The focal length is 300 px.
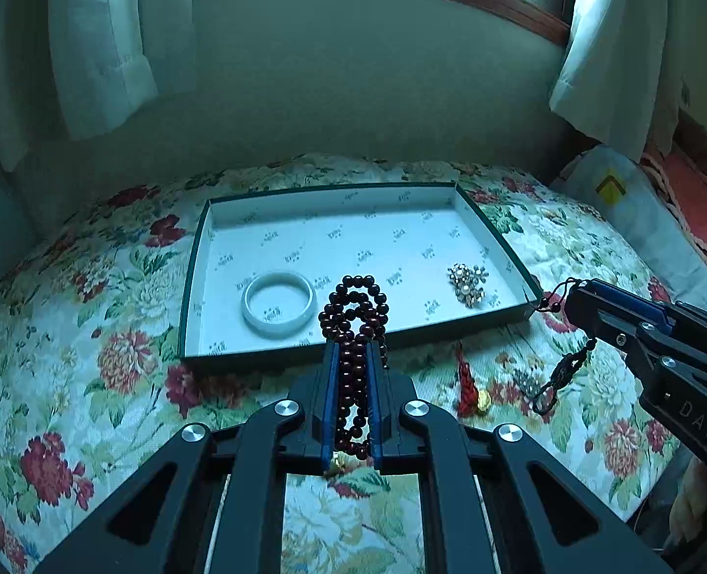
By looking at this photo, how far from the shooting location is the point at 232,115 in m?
0.44

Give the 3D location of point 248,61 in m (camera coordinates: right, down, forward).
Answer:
(-0.179, -0.380, 0.382)

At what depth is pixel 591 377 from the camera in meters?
0.24

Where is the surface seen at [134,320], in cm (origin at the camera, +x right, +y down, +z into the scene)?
(-22.1, 3.6, 24.5)

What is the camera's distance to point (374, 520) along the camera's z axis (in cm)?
16.1

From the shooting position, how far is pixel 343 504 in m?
0.17

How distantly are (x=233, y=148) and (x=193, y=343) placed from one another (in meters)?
0.40

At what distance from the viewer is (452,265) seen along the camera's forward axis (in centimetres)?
32.7

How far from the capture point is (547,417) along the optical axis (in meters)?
0.21

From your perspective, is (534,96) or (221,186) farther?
(534,96)

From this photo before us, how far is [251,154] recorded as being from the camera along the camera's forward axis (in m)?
0.49

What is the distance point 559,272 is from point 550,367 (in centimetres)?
15.9

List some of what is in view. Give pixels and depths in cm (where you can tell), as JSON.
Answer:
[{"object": "pearl-and-gold brooch", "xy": [467, 285], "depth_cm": 29.4}, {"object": "beaded cord", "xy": [561, 376]}, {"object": "red-and-gold tassel charm", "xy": [468, 390], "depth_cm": 22.4}, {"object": "shallow green-edged tray", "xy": [196, 259], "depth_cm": 27.0}, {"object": "white bangle", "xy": [279, 304]}, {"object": "dark red bead necklace", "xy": [355, 312]}]

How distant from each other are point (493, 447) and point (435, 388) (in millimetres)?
176

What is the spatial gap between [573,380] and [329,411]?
28.5cm

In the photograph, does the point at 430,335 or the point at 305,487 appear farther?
the point at 430,335

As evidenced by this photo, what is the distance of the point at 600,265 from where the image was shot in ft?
1.19

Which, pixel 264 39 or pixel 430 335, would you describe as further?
pixel 264 39
